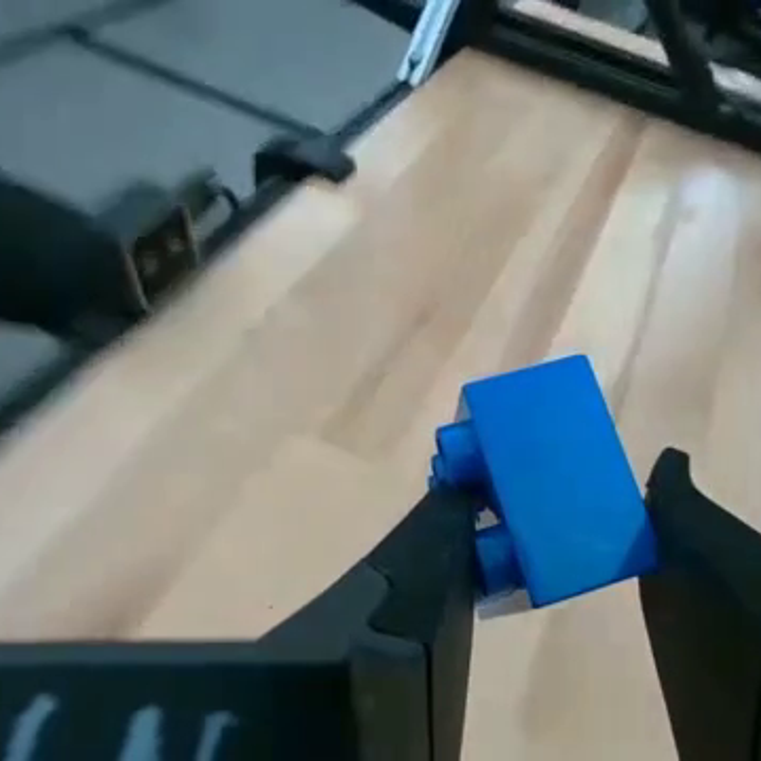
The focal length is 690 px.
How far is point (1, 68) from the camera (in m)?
1.890
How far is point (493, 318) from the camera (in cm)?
37.6
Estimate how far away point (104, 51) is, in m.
2.046
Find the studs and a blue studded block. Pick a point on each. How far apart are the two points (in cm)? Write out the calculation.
Studs: pixel (459, 449), depth ≈ 9.4 cm
Blue studded block: pixel (544, 470), depth ≈ 9.0 cm
Gap across the image ≈ 1.1 cm
Depth gap = 9.4 − 9.0 = 0.4 cm
Straight-line distance = √(gap across the image² + depth gap²) = √(1.1² + 0.4²) = 1.2 cm
